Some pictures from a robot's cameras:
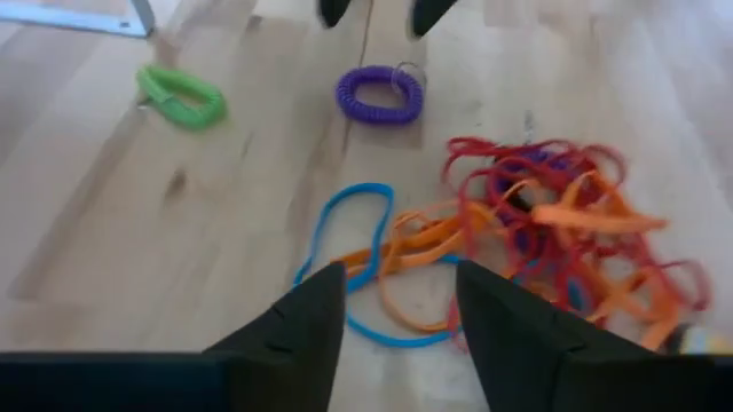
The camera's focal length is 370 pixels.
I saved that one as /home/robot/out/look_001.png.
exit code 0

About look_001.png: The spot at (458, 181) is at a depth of twenty centimetres.
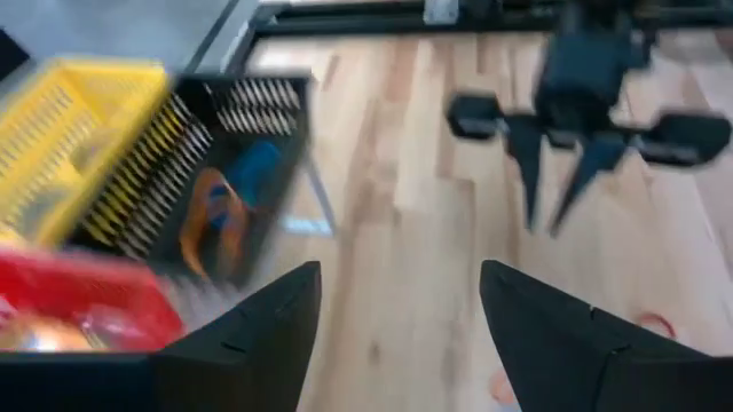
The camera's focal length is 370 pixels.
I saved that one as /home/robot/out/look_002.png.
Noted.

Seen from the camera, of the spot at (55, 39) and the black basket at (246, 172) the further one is the spot at (55, 39).
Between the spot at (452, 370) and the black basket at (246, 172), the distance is twenty-three centimetres.
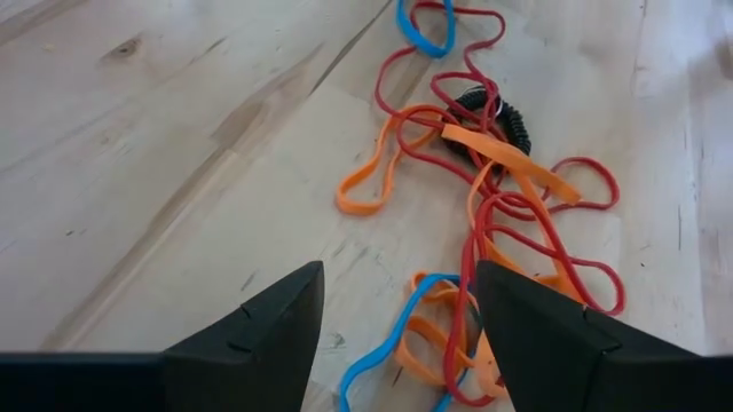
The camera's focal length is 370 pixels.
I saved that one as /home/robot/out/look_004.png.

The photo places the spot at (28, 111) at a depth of fifteen centimetres.
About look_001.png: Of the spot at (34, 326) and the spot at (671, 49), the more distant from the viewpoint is the spot at (671, 49).
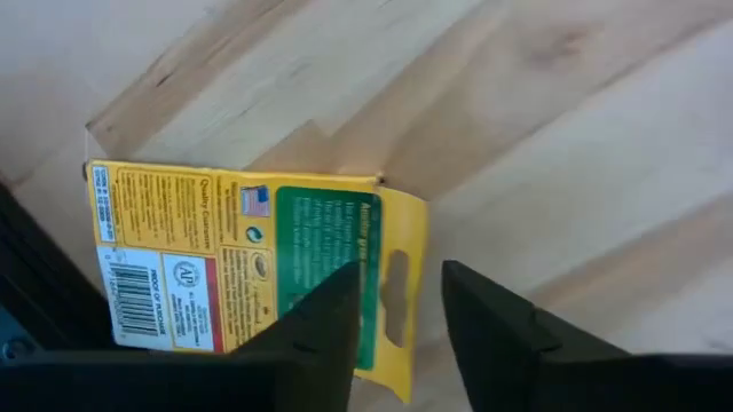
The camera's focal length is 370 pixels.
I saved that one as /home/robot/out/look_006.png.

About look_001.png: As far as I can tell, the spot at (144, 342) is fifteen centimetres from the camera.
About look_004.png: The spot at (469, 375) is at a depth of fourteen centimetres.
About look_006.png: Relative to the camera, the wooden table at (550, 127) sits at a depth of eleven centimetres.
